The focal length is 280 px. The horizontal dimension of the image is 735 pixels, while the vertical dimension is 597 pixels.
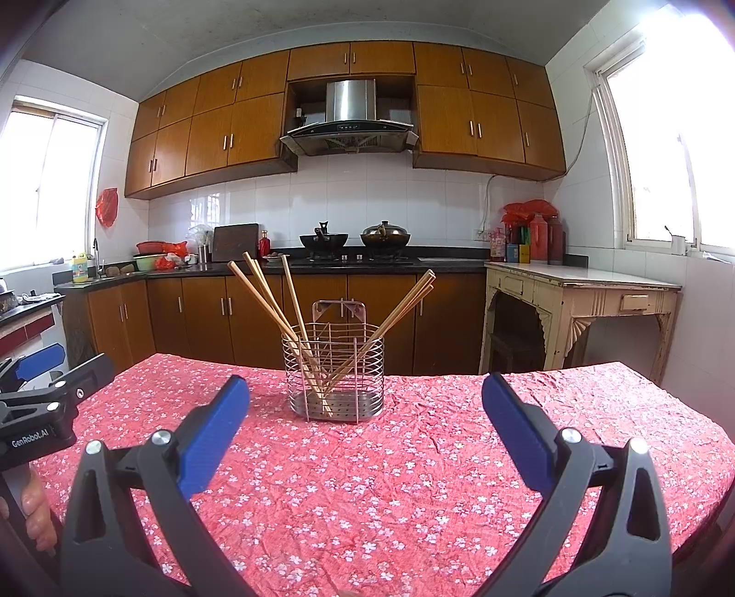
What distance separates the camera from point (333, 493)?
0.798 ft

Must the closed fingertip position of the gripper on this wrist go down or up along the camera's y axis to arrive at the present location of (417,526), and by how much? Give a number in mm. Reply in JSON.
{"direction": "down", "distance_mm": 175}

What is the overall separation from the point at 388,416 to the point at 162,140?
8.147 feet

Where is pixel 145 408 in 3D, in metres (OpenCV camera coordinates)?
(-0.372, 0.182, 0.341)

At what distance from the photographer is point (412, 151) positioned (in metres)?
1.771

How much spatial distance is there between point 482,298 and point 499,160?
35.74 inches

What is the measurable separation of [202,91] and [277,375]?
228.0 centimetres

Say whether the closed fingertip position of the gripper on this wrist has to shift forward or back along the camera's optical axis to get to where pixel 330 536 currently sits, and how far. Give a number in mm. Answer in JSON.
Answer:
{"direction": "forward", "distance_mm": 57}

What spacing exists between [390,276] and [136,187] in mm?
2211

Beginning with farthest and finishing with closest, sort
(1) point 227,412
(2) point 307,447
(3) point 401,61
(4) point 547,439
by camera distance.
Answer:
(3) point 401,61
(2) point 307,447
(1) point 227,412
(4) point 547,439

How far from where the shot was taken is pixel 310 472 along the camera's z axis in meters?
0.272

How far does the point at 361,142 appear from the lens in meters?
1.633

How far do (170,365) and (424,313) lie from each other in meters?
1.243

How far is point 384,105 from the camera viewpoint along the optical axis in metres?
1.782

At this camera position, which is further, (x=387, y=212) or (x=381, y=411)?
(x=387, y=212)

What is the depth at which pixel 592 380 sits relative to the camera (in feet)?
1.415

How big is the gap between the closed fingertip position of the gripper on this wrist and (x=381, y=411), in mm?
303

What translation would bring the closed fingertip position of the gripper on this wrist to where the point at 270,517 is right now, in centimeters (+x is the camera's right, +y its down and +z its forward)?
(-9.4, 17.4, 7.1)

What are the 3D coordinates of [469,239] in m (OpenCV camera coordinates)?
(0.755, -0.437, 1.938)

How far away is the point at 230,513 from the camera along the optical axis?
0.194 meters

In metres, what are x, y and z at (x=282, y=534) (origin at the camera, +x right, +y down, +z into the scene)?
(-0.076, 0.214, 0.182)

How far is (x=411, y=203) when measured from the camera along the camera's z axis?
1916 millimetres

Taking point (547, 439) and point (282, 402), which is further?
point (282, 402)

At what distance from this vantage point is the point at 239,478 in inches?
9.72

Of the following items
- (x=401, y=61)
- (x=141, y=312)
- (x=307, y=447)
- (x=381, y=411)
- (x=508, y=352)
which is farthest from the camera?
(x=141, y=312)

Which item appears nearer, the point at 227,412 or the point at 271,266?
the point at 227,412

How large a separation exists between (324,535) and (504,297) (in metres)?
1.416
